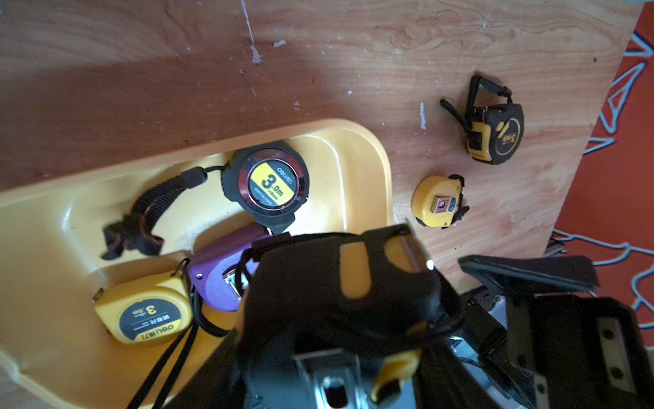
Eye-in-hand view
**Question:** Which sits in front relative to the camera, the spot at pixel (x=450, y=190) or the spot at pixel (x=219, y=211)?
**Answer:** The spot at pixel (x=219, y=211).

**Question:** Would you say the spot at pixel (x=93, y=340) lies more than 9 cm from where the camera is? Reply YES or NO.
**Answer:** YES.

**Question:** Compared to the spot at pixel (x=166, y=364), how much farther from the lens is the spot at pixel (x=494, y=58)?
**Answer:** ~7.5 cm.

